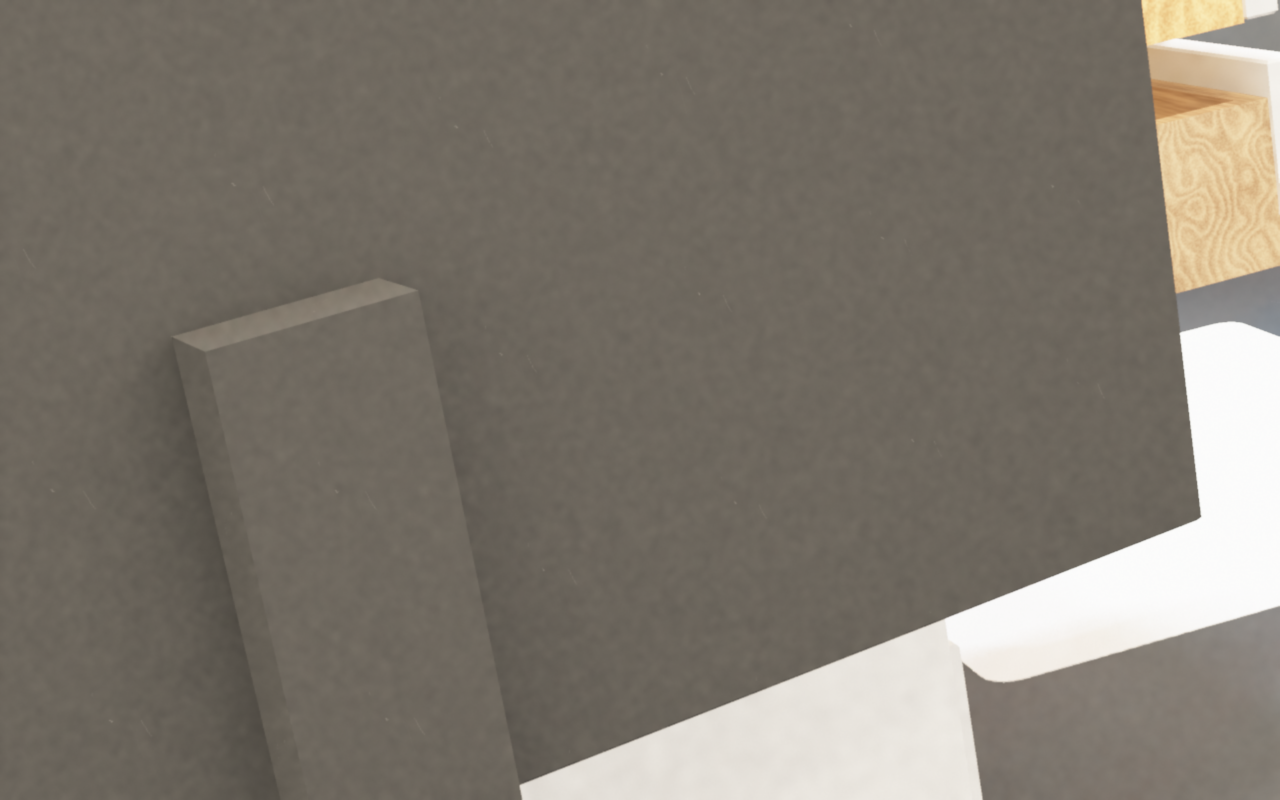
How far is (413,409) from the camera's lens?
1.940 ft

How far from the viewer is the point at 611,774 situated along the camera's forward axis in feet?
2.53

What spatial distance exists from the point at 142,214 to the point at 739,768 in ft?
1.00

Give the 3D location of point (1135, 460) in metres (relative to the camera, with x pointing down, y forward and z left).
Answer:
(0.018, 0.738, -0.151)

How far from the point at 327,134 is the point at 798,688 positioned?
11.00 inches

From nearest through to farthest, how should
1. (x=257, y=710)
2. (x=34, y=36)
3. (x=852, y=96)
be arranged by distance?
(x=34, y=36), (x=257, y=710), (x=852, y=96)

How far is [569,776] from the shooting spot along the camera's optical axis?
76.8 centimetres

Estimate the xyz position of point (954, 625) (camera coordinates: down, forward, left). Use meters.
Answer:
(0.098, 1.058, -0.137)

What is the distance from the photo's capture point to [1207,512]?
1136mm

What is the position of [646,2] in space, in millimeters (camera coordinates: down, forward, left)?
(-104, 633, -2)

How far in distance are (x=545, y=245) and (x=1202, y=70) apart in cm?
32.7

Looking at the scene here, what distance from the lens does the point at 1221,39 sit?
1.70m

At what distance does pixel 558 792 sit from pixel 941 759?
0.13 meters

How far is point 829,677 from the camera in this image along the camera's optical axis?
2.594 ft

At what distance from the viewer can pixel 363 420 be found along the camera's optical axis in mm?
585

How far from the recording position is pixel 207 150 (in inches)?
22.97

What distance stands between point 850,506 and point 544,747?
0.369 ft

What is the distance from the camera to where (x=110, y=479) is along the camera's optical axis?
0.58 m

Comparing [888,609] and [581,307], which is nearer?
[581,307]

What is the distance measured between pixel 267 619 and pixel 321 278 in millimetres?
86

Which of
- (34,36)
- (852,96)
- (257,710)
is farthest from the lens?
(852,96)

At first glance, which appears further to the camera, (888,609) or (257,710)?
(888,609)

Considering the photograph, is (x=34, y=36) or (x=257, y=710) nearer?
(x=34, y=36)
